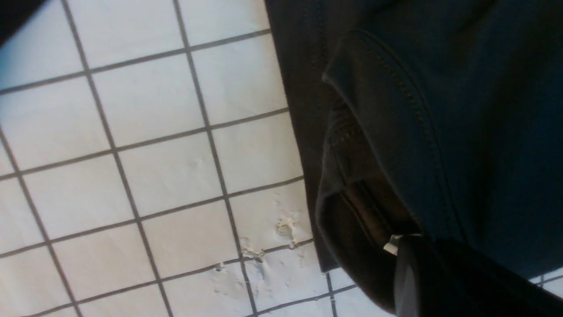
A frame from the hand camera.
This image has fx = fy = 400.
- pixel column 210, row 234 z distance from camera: 22.2 centimetres
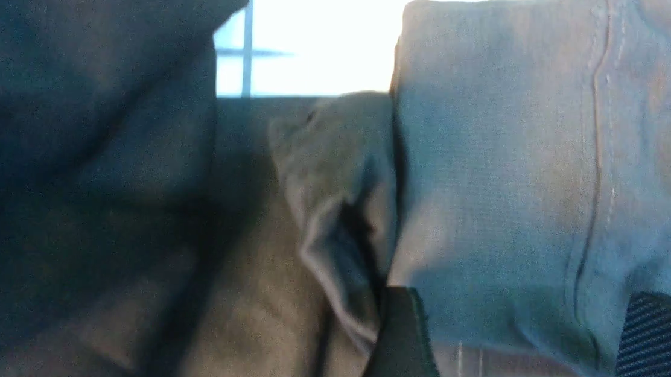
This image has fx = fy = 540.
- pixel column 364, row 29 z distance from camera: 14.1 centimetres
